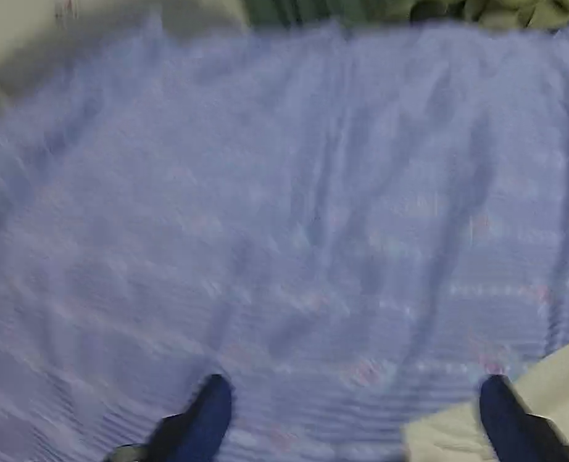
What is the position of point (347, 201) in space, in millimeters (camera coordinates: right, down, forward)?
(56, -27, 338)

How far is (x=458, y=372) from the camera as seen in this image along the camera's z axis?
0.19 m

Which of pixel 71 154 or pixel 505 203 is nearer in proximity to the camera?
pixel 505 203

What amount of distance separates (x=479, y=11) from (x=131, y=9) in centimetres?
94.0

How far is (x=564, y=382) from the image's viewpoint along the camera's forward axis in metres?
0.14

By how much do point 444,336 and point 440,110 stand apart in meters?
0.32

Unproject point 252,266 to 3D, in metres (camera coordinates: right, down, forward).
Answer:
(-0.025, 0.027, 0.291)

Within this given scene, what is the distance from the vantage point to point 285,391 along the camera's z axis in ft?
0.73

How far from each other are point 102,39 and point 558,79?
92.8cm

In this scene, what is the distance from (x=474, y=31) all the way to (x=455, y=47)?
171mm

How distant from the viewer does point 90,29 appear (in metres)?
0.76

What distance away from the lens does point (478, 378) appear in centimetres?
18.0

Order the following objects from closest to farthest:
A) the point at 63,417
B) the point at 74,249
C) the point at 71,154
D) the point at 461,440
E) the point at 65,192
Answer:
the point at 461,440, the point at 63,417, the point at 74,249, the point at 65,192, the point at 71,154

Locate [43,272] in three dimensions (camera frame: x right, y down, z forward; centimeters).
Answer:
(-22.5, 3.0, 29.6)

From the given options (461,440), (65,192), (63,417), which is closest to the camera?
(461,440)

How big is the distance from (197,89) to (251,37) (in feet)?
0.91

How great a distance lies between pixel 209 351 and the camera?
250mm

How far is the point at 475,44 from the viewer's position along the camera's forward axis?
626 millimetres

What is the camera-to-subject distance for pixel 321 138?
1.408ft

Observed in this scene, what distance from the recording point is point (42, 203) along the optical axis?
0.36m

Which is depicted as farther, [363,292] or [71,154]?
[71,154]

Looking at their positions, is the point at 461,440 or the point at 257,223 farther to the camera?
the point at 257,223

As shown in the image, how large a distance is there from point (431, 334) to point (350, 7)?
1925mm
